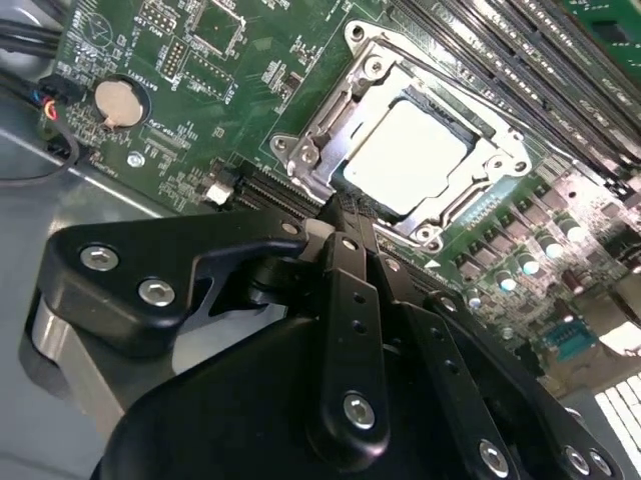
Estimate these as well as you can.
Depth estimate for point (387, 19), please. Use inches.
5.8 inches
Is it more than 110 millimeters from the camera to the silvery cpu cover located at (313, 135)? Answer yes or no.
Yes
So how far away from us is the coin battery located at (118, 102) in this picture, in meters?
0.166 meters
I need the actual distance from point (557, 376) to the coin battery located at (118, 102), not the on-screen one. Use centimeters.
27.2 centimeters
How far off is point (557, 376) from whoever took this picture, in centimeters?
23.1 centimeters
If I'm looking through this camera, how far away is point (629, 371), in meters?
0.205 meters
